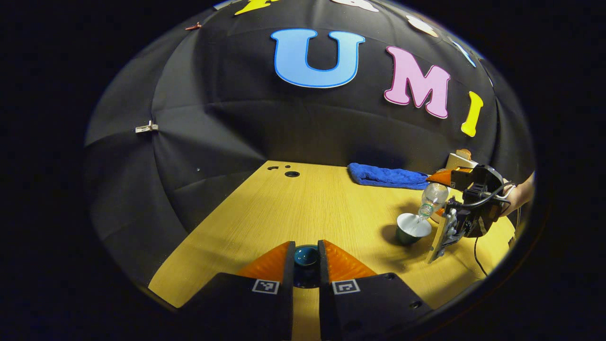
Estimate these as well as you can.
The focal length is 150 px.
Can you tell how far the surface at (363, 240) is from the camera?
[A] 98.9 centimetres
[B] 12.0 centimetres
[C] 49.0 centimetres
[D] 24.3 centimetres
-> [D] 24.3 centimetres
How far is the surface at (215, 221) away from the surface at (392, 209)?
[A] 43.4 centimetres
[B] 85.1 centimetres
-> [A] 43.4 centimetres
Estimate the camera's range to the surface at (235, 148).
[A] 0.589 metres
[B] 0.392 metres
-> [A] 0.589 metres
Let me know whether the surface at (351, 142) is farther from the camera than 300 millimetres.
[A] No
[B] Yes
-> [B] Yes
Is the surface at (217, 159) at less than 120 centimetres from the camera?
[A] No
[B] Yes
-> [B] Yes
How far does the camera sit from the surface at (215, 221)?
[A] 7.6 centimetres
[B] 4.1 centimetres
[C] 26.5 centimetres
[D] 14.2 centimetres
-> [C] 26.5 centimetres
